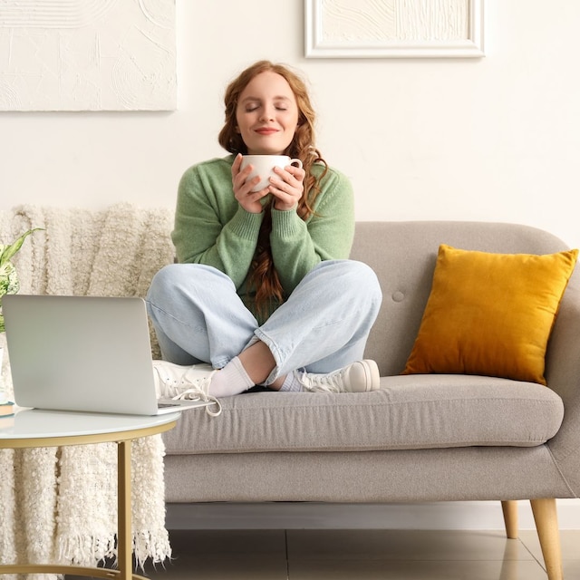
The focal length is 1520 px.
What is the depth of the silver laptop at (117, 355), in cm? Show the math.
Edge pixels: (14, 396), (216, 402)
Physical size ≈ 37.0 cm
Size in the image = √((216 - 14)² + (402 - 396)²) = 202 px
Distance from the camera = focal length × physical size / size in the image = 1520 × 37.0 / 202 = 278.4 cm
